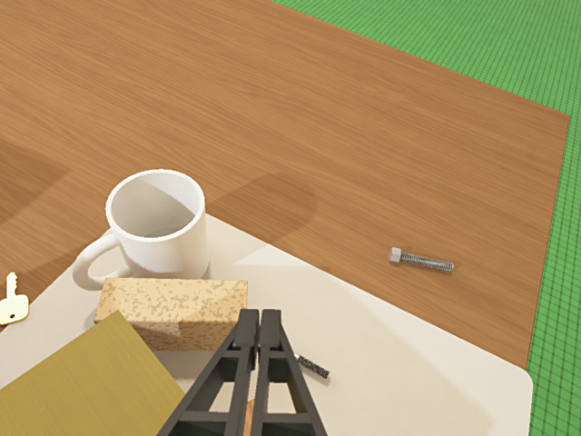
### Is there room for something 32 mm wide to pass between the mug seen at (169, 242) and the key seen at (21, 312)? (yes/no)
yes

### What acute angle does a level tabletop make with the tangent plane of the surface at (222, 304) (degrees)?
0

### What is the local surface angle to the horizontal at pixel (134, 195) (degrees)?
90

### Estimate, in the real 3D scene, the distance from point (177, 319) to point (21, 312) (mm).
136

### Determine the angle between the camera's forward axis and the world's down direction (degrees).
39

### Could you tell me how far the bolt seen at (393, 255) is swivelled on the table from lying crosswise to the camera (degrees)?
10

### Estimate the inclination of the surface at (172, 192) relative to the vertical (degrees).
0

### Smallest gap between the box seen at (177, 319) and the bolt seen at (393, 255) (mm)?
140

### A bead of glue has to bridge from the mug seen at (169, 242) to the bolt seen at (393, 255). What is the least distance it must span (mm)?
164

